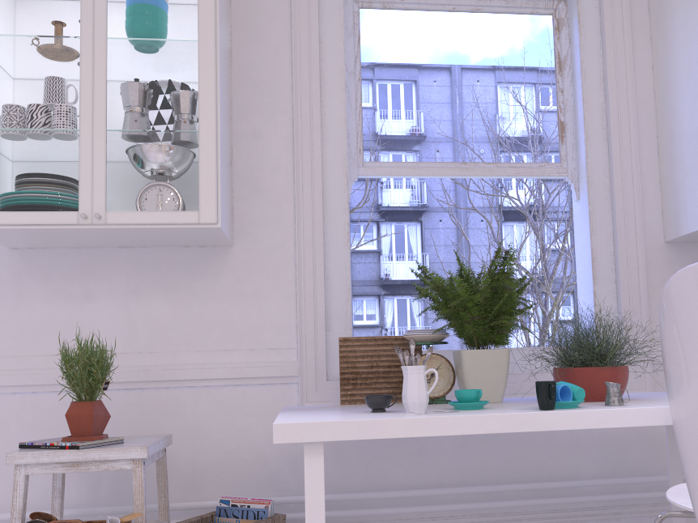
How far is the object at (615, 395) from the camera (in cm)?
202.7
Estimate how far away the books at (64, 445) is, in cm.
224.2
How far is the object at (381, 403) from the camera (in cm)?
207.3
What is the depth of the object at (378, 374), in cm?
254.1
